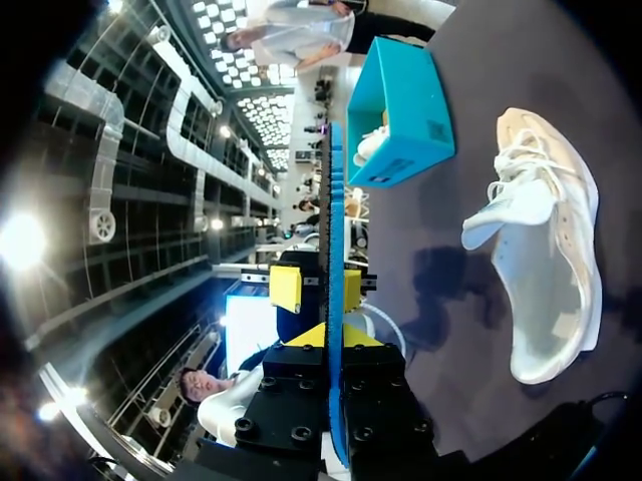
Point [438, 79] has a depth from the camera of 31 centimetres.
Point [266, 302] has a depth from the camera of 188 centimetres.
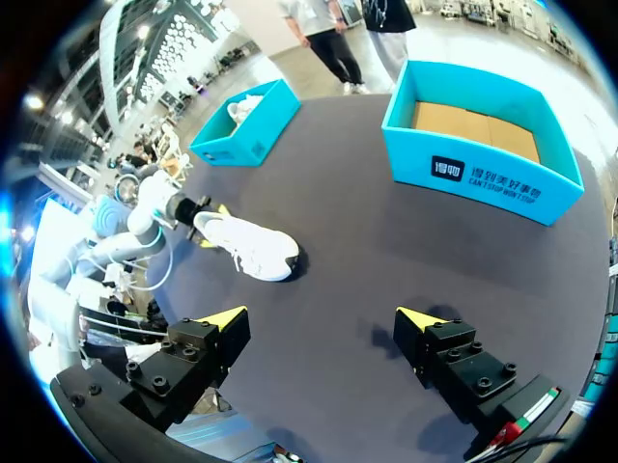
Point [412, 168] has a depth from the camera of 32 centimetres.
The sneaker at [249, 244] has a depth from the camera of 38 centimetres.
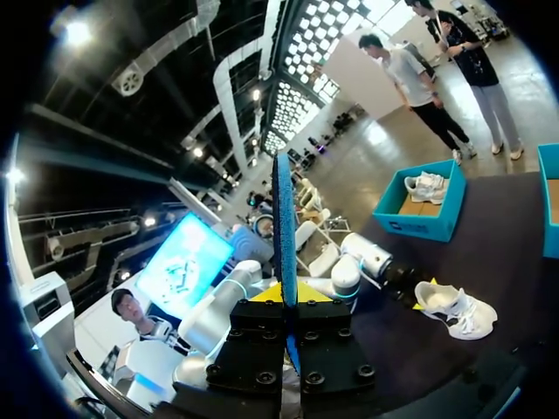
Point [239, 161] has a depth from the camera of 748 centimetres.
Point [316, 173] has a depth from the camera of 701 centimetres.
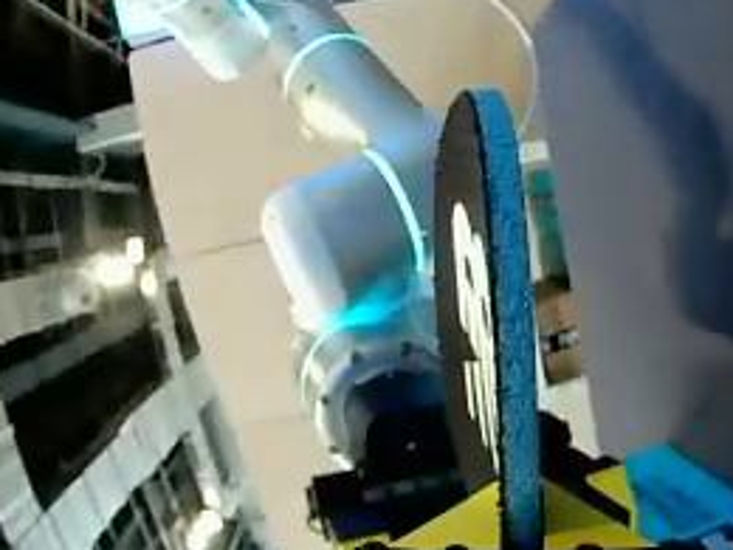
Point [122, 252] has a depth from the camera of 736 centimetres.
Point [305, 29] has a depth from the camera of 52 centimetres.
